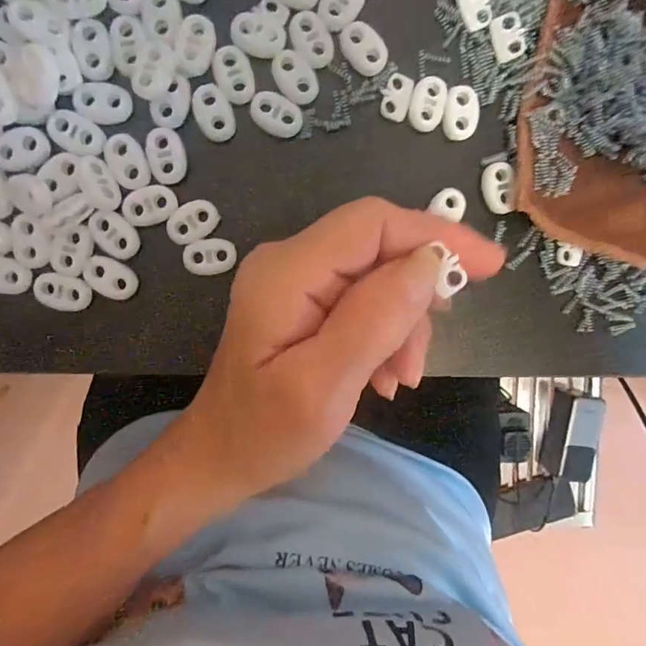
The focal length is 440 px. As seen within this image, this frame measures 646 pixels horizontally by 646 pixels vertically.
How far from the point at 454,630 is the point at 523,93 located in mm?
251

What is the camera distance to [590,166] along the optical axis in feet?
0.649

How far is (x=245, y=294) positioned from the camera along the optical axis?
132 millimetres

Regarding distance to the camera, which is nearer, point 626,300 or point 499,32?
point 499,32

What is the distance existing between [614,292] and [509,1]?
0.140m

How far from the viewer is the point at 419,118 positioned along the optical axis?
0.624 ft

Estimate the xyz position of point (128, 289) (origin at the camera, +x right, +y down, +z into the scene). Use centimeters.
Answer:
(-8.4, -1.5, 18.9)

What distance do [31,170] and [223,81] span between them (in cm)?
8.7

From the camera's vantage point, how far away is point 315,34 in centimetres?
18.2

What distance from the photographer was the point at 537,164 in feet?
0.652

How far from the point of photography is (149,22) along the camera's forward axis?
0.579 ft

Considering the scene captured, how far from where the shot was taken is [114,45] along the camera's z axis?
6.95 inches

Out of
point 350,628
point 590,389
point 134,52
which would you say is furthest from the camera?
point 590,389

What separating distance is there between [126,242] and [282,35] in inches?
4.31

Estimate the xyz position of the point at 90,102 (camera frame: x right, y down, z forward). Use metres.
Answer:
(-0.095, -0.090, 0.178)

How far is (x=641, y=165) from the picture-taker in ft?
0.651

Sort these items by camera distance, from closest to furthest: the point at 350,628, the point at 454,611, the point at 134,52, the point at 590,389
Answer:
the point at 134,52, the point at 350,628, the point at 454,611, the point at 590,389

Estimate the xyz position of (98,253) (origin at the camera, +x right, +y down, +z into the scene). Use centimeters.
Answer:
(-9.5, -3.0, 18.5)

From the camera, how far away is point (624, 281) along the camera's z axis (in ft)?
0.687

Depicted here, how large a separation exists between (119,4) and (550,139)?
19.1 cm

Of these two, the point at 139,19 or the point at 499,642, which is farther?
the point at 499,642

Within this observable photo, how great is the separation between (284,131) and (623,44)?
0.154 metres

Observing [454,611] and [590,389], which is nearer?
[454,611]
